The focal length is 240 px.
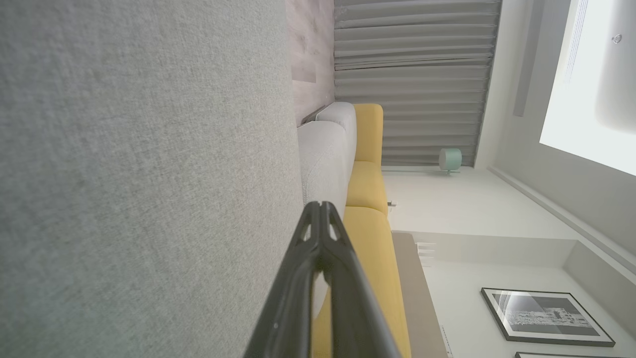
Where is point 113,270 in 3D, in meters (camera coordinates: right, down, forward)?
(-0.091, 0.036, 0.105)

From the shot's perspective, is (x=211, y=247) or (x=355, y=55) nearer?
(x=211, y=247)

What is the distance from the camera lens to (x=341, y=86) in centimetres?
347.5

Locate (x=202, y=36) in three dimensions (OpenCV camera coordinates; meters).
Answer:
(-0.073, -0.099, 0.153)

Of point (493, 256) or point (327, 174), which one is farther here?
point (493, 256)

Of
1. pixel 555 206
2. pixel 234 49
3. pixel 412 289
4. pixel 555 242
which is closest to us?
pixel 234 49

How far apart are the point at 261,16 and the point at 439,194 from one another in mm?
2904

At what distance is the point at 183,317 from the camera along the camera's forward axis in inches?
5.71

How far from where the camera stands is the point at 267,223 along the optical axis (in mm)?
253

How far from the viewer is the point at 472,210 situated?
2.360 meters

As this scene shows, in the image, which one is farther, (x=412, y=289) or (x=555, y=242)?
(x=555, y=242)

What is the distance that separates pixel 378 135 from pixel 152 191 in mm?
2948

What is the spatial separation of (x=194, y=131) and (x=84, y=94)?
0.193 ft

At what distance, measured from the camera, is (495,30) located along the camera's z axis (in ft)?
9.700

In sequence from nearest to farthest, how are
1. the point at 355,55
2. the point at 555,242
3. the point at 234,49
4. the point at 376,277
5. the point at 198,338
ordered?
the point at 198,338 < the point at 234,49 < the point at 376,277 < the point at 555,242 < the point at 355,55

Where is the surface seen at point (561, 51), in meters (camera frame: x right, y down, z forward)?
(2.480, -1.415, 2.325)

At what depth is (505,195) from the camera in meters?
2.677

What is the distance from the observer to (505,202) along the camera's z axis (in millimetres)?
2507

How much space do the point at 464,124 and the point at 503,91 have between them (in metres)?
0.608

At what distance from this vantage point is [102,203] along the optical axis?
0.100 m

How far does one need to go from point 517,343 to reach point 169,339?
2.010 m

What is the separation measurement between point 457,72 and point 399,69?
2.488ft

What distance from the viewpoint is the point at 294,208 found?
35.2 centimetres
